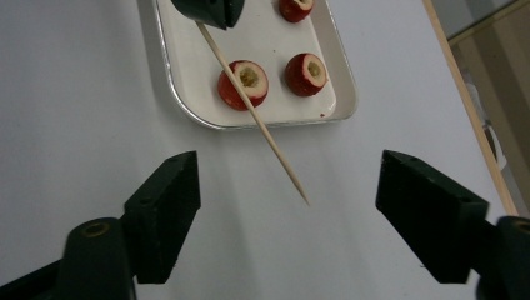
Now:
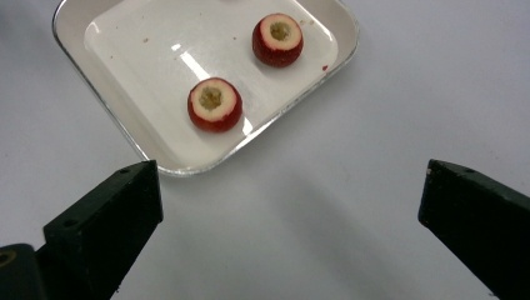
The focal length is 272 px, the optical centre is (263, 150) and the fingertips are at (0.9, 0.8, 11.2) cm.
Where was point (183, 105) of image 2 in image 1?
[214, 68]
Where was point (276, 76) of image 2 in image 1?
[290, 98]
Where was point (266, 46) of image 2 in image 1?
[302, 72]
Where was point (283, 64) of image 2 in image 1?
[301, 92]
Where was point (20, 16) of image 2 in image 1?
out of view
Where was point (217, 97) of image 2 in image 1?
[248, 80]
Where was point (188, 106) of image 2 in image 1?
[226, 70]
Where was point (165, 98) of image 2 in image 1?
[201, 52]
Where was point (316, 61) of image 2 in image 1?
[319, 107]
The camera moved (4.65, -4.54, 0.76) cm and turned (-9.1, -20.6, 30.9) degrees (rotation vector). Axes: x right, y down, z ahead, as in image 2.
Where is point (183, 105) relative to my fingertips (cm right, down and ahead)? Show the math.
Same point in image 1: (214, 68)
Lens distortion: small
Corrected for the turn = (214, 68) rotated by (9.1, 20.6, -30.9) degrees = (260, 36)
Disparity in x = 260 - 183 = 77 px
Pixels from centre = 260 - 263 = -3 px
Depth = (focal length × move right - pixels from centre × move ahead) / disparity = (272 × 4.65 - (-3) × 0.76) / 77 = (1264.8 - (-2.28)) / 77 = 1267.08 / 77 = 16.5 cm
Right of the camera = (x - centre x) × depth / focal length = (183 - 263) × 16.5 / 272 = -4.9 cm
Down from the camera = (y - centre y) × depth / focal length = (105 - 150) × 16.5 / 272 = -2.7 cm
Offset = (right, down, depth) - fingertips = (-4.9, -2.7, 16.5) - (0.9, 0.8, 11.2) = (-5.8, -3.5, 5.3) cm
Is that point where the fingertips would close? no
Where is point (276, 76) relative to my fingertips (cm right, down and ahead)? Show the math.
Same point in image 1: (290, 98)
Lens distortion: small
Corrected for the turn = (290, 98) rotated by (9.1, 20.6, -30.9) degrees = (347, 11)
Disparity in x = 347 - 276 = 71 px
Pixels from centre = 347 - 263 = 84 px
Depth = (focal length × move right - pixels from centre × move ahead) / disparity = (272 × 4.65 - 84 × 0.76) / 71 = (1264.8 - 63.84) / 71 = 1200.96 / 71 = 16.9 cm
Right of the camera = (x - centre x) × depth / focal length = (276 - 263) × 16.9 / 272 = 0.8 cm
Down from the camera = (y - centre y) × depth / focal length = (76 - 150) × 16.9 / 272 = -4.6 cm
Offset = (right, down, depth) - fingertips = (0.8, -4.6, 16.9) - (0.9, 0.8, 11.2) = (-0.1, -5.4, 5.7) cm
Is that point where the fingertips would close? no
